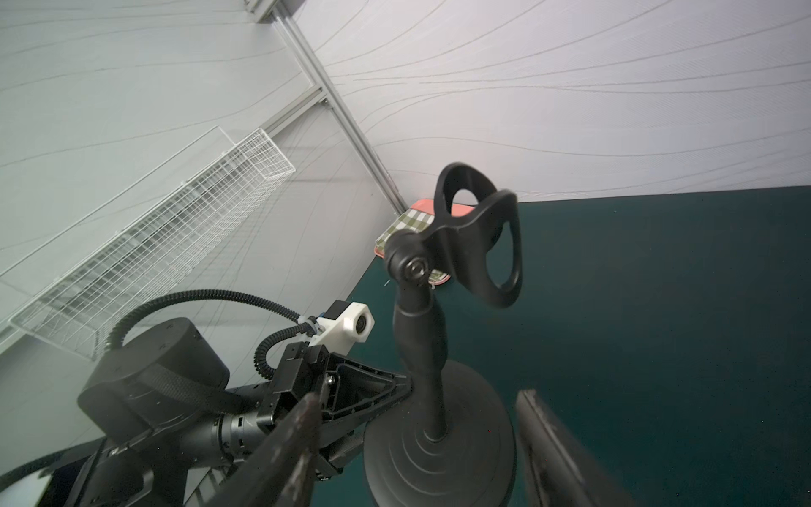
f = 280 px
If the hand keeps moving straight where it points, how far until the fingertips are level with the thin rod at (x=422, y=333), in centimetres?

3.9 centimetres

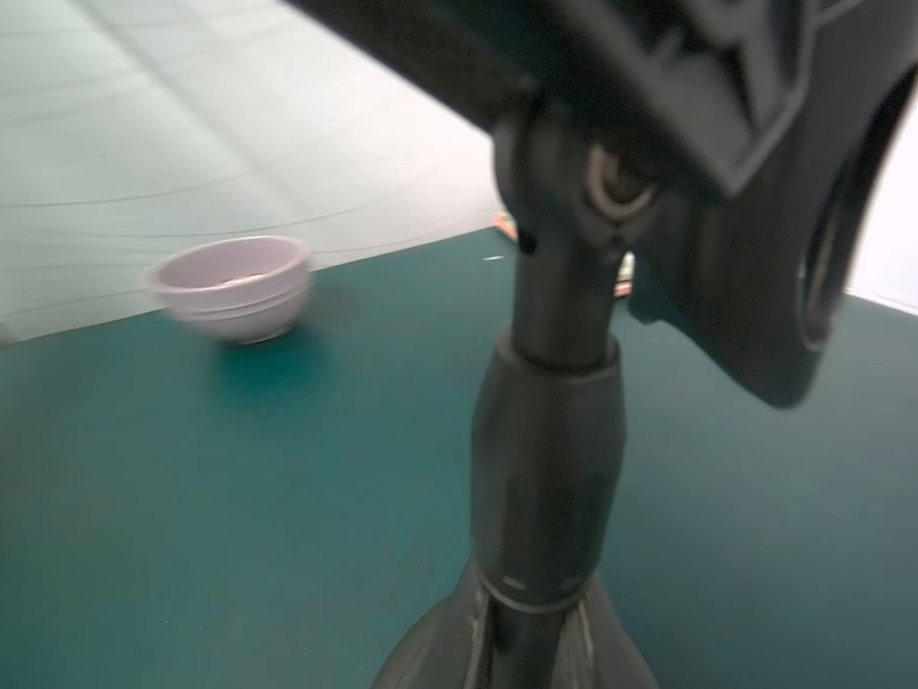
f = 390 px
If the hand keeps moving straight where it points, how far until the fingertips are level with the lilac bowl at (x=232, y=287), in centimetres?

23.7 centimetres

